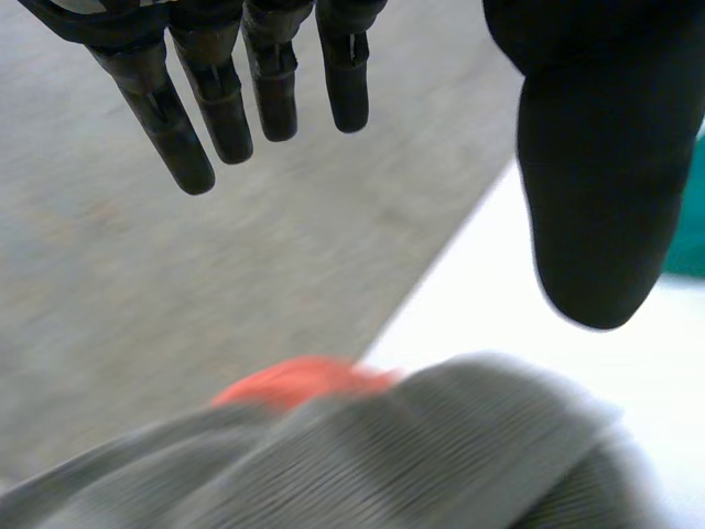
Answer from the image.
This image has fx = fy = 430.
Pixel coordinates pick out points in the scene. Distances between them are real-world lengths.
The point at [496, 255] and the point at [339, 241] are 24 centimetres apart.
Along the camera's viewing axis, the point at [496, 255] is 54 centimetres out.
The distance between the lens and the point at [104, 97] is 57 centimetres.
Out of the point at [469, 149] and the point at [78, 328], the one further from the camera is the point at [469, 149].
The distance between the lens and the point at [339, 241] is 67 centimetres.
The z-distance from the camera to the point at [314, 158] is 66 centimetres.
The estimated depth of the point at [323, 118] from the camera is 67 centimetres.
